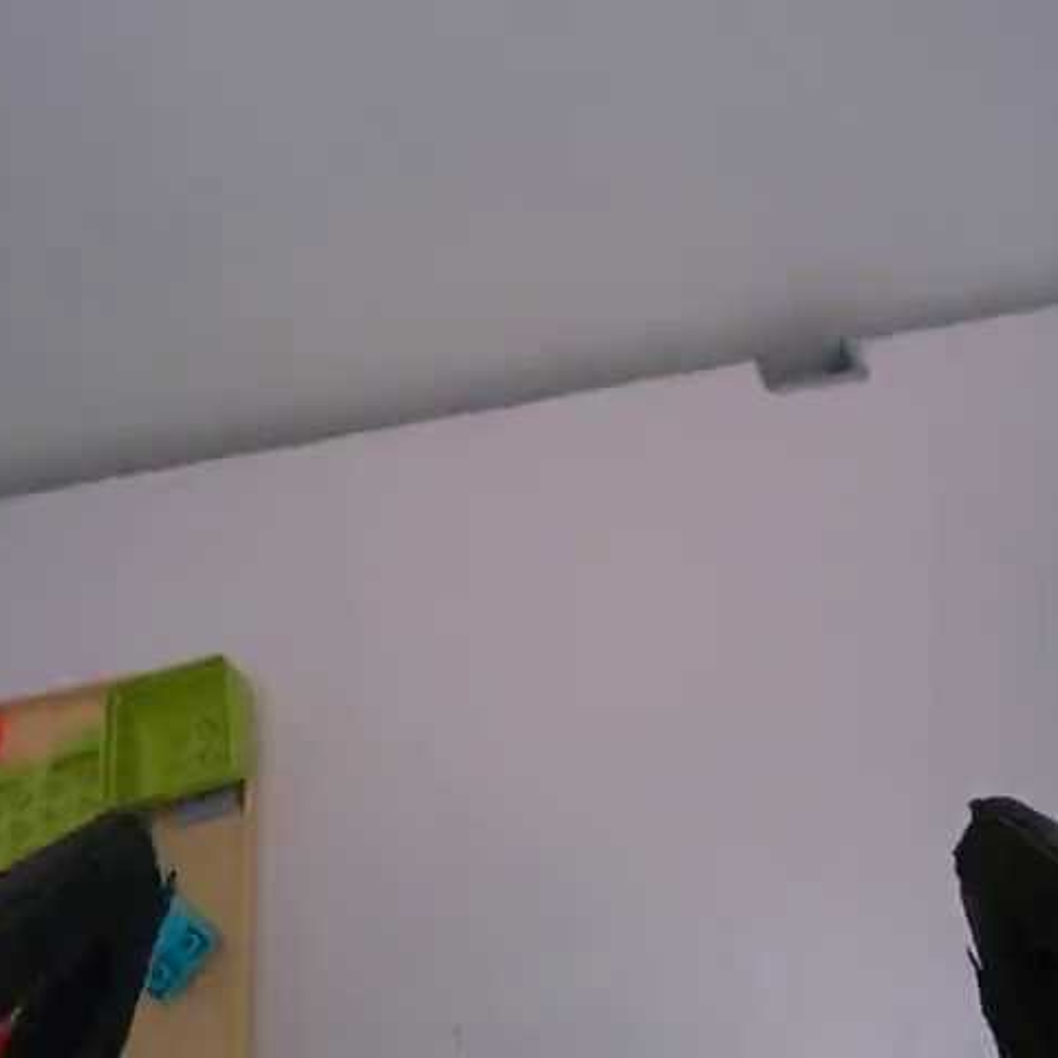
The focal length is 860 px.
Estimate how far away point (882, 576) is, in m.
0.467
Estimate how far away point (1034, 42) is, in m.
0.441
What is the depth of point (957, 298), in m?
0.574
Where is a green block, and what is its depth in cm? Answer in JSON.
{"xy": [175, 721], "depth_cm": 42.8}
